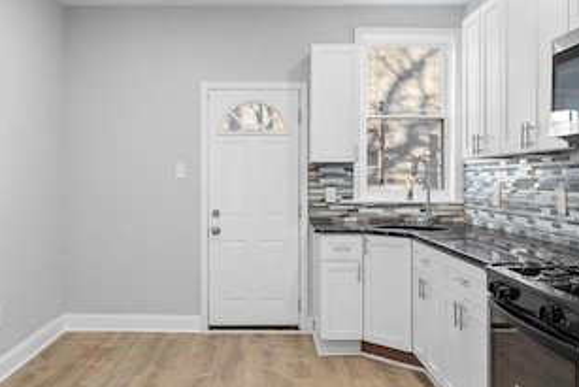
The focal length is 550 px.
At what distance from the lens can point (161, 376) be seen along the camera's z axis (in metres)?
3.51

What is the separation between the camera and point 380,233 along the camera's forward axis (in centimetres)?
383

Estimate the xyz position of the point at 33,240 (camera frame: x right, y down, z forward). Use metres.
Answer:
(-1.87, 0.34, 3.94)

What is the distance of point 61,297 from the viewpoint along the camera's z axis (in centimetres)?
446

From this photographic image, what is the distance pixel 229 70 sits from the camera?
14.9ft

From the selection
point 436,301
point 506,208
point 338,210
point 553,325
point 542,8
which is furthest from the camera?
point 338,210

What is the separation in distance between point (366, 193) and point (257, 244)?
0.99m

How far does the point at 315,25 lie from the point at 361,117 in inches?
34.7

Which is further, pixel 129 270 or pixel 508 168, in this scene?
pixel 129 270

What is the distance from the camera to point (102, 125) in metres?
4.53

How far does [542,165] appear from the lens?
10.9ft

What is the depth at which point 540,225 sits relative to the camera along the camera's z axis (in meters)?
3.31

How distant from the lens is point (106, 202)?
453 cm

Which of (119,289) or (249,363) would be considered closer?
(249,363)

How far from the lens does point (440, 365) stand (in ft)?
10.3

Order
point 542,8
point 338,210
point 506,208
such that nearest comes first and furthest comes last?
point 542,8, point 506,208, point 338,210

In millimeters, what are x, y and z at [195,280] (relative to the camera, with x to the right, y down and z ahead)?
(-787, 719, 4547)

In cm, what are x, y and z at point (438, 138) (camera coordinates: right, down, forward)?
(122, -45, 459)

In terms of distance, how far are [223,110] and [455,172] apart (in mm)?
1960

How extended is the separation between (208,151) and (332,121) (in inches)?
41.7

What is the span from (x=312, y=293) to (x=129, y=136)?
6.54 ft

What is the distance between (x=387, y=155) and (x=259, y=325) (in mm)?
1757

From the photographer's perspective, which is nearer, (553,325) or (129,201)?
(553,325)
